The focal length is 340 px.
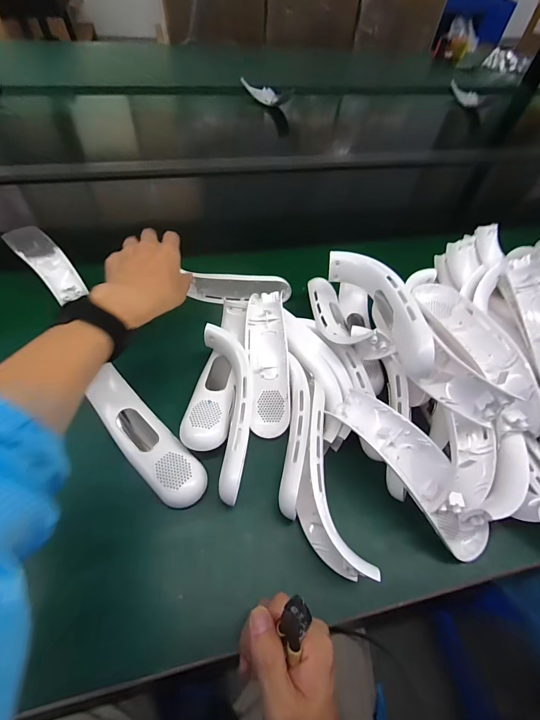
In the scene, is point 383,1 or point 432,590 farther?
point 383,1

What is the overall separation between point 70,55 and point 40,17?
0.790 feet

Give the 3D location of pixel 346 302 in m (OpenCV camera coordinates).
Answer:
(0.115, -0.085, 0.510)

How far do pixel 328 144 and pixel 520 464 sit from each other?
1.930 meters

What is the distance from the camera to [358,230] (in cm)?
118.0

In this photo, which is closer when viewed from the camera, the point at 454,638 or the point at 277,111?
the point at 454,638

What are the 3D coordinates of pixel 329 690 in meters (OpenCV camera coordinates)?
(0.041, 0.229, 0.233)

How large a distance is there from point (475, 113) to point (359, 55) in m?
0.714

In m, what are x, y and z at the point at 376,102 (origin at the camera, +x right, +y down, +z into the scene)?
(0.498, -1.198, 1.598)

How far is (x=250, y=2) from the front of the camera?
128.3 centimetres

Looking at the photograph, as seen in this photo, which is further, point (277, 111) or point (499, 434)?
point (277, 111)

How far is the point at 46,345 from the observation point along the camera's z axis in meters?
0.261

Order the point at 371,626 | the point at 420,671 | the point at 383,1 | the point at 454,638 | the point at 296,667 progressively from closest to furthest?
the point at 296,667
the point at 454,638
the point at 420,671
the point at 371,626
the point at 383,1

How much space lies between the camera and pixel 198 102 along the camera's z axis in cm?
148.3

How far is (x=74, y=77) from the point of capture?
151.0cm

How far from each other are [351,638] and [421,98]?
1.904m

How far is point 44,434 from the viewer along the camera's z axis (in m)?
0.219

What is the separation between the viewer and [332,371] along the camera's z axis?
0.402m

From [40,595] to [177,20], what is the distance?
1.757 m

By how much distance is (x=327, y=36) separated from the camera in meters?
1.446

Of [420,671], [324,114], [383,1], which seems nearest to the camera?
[420,671]

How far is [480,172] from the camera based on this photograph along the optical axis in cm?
135.2

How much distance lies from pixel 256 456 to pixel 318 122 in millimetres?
1939
